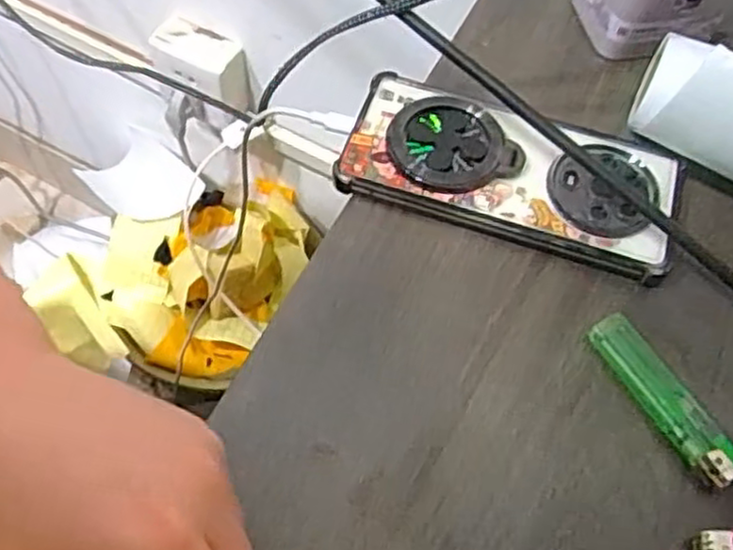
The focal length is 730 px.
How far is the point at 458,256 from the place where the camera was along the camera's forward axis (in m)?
0.353

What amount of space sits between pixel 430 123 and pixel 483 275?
8.4 cm

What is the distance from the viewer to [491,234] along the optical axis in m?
0.358

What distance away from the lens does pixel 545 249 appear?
35.5 centimetres

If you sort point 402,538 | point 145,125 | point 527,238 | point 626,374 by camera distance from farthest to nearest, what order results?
point 145,125
point 527,238
point 626,374
point 402,538

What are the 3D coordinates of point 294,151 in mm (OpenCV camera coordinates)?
(-77, -133, 787)

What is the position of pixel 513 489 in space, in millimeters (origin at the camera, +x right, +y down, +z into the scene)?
(60, 87, 298)

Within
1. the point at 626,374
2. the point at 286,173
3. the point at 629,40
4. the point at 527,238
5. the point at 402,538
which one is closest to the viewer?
the point at 402,538

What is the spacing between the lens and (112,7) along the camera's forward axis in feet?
2.515

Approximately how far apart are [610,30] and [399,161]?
15.2 cm

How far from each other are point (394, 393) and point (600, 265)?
120 millimetres

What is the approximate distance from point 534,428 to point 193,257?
574mm

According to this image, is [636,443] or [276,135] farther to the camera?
[276,135]

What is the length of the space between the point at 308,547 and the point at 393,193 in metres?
0.168

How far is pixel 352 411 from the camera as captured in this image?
307 millimetres

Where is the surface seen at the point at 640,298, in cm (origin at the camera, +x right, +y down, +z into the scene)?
(13.0, 1.1, 34.9)

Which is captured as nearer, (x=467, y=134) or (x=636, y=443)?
(x=636, y=443)

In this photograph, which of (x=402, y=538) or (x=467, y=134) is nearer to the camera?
(x=402, y=538)

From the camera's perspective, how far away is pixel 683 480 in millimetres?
305

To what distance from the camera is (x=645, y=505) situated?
298 mm

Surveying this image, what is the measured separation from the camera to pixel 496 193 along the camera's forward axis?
35.6 centimetres

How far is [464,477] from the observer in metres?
0.298

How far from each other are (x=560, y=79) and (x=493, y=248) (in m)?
0.124
